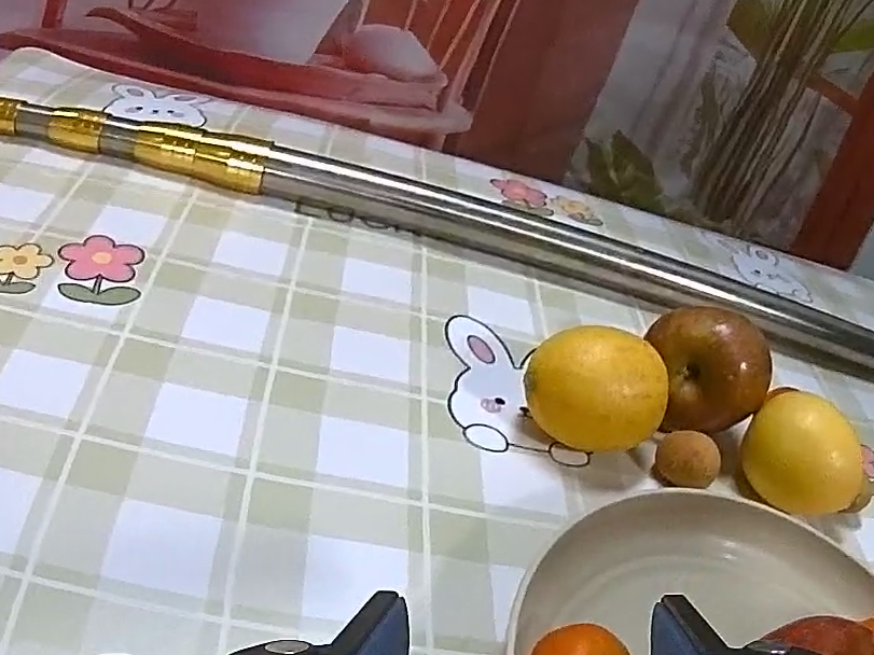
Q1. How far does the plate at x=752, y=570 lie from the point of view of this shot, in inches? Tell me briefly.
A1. Measured from the camera, the plate at x=752, y=570 is 12.8 in away.

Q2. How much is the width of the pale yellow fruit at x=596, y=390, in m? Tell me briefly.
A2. The true width of the pale yellow fruit at x=596, y=390 is 0.060 m.

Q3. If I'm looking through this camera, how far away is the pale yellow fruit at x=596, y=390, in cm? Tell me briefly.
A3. The depth of the pale yellow fruit at x=596, y=390 is 32.8 cm.

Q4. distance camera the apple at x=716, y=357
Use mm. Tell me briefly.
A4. Seen from the camera, the apple at x=716, y=357 lies at a depth of 364 mm.

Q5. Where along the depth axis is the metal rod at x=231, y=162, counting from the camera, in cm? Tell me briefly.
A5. The metal rod at x=231, y=162 lies at roughly 41.1 cm from the camera.

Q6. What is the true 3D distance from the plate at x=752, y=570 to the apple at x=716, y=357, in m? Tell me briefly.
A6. distance from the plate at x=752, y=570 to the apple at x=716, y=357 is roughly 0.100 m

